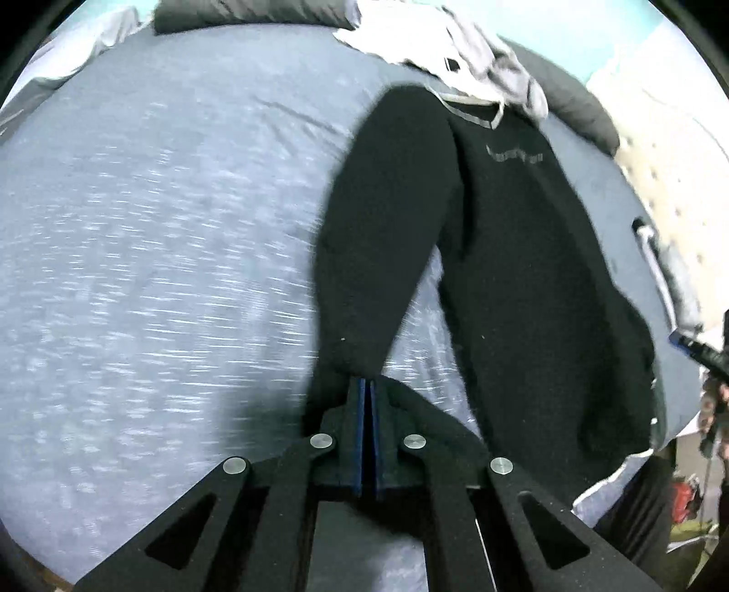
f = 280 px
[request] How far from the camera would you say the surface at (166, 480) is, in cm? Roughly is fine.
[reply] approx. 12 cm
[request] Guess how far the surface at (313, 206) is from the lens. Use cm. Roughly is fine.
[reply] approx. 24 cm
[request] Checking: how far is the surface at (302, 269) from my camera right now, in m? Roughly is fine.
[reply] approx. 0.21 m
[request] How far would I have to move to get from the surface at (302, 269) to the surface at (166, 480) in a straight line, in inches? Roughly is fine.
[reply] approx. 7 in
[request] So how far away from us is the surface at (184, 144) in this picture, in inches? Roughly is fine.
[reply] approx. 9 in
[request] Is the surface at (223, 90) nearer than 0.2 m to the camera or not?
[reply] nope
